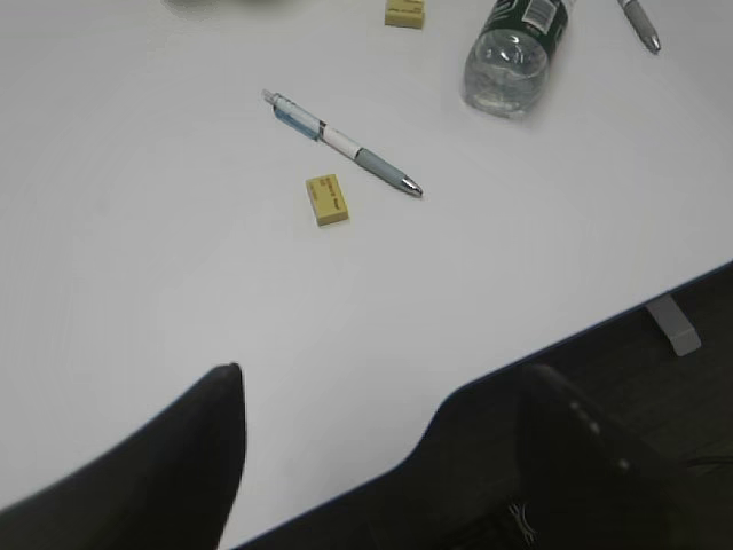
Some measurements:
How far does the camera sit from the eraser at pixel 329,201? 14.9 in.
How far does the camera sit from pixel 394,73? 17.8 in.
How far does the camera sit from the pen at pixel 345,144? 16.0 in.
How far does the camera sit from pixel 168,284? 14.1 in.
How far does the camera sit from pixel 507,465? 41.2 in.
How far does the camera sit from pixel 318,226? 15.1 in.
